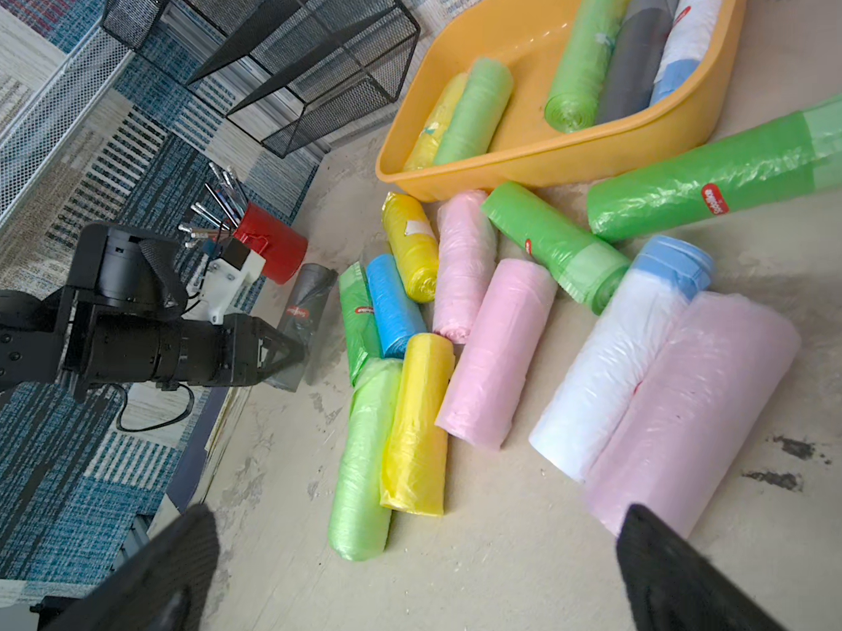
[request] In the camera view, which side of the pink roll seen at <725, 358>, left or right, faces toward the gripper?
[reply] Left
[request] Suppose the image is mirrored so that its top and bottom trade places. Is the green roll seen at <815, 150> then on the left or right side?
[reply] Right
